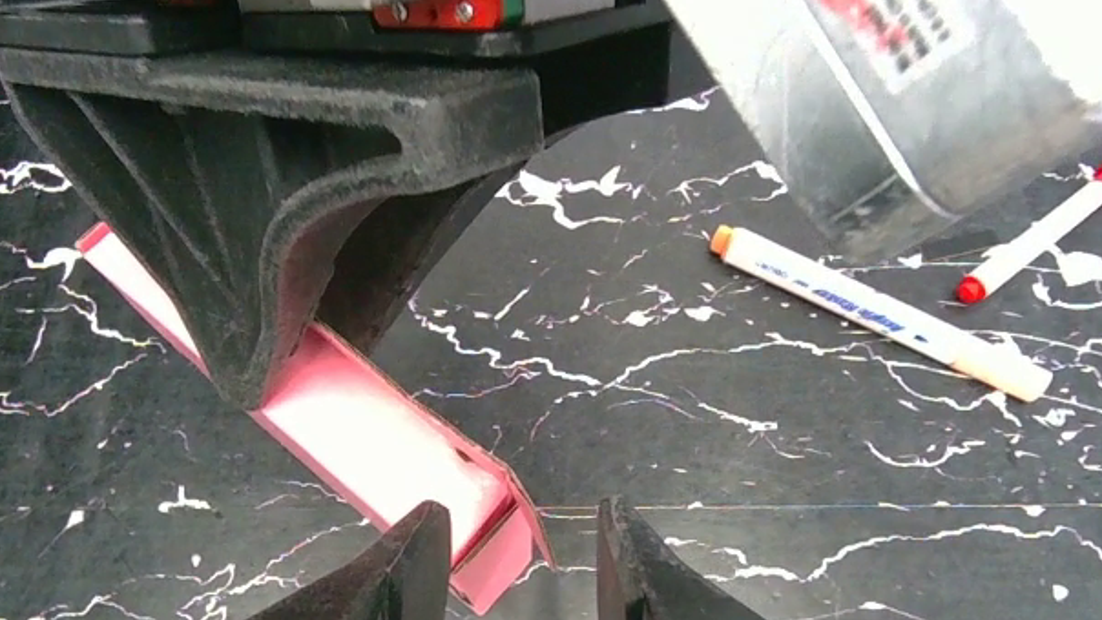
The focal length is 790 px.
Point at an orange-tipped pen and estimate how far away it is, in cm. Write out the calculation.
Pixel: (874, 314)
Opposite edges: (711, 237), (1047, 387)
Span in the image = √((1047 − 711)² + (387 − 237)²) = 368 px
Physical span ≈ 12.4 cm
Depth = focal length × physical span ÷ span in the image = 790 × 12.4 ÷ 368 = 26.6 cm
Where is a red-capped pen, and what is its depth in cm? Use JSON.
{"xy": [1068, 214], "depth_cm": 28.5}
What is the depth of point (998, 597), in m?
0.248
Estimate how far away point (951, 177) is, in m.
0.061
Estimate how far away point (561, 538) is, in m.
0.252
